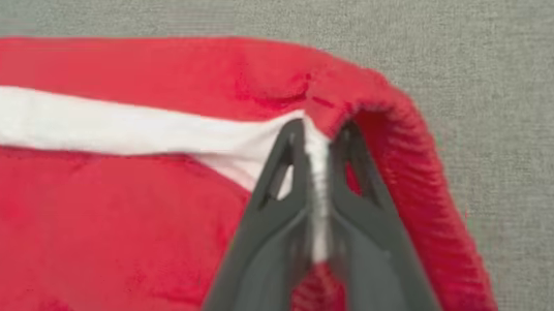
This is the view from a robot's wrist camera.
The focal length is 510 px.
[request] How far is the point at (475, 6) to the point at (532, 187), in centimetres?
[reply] Roughly 9.1 cm in a straight line.
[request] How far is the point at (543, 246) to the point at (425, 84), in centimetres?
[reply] Roughly 8.1 cm in a straight line.
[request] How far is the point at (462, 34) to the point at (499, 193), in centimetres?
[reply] Roughly 7.7 cm in a straight line.
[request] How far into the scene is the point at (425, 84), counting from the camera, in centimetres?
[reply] It's about 22.6 cm away.
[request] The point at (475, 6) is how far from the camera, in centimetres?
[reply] Around 23.4 cm.
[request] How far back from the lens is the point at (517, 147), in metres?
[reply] About 0.206 m.
